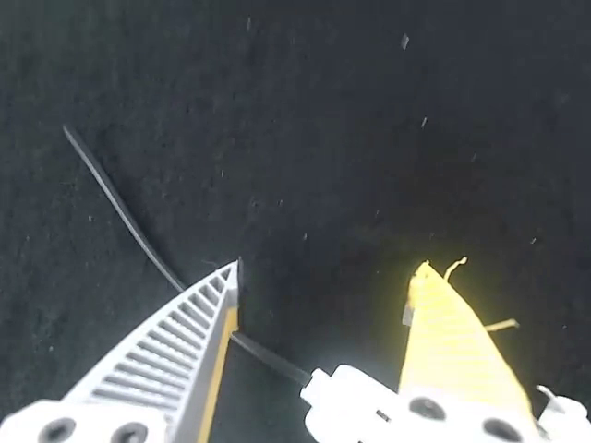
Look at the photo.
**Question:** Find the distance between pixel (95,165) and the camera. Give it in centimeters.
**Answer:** 16.4

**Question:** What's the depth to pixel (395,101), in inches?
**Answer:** 7.6

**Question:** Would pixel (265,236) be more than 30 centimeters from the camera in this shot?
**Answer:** no

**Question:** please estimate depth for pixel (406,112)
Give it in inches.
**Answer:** 7.6

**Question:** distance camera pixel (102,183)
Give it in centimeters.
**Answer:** 16.3

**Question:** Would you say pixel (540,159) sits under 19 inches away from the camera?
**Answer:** yes

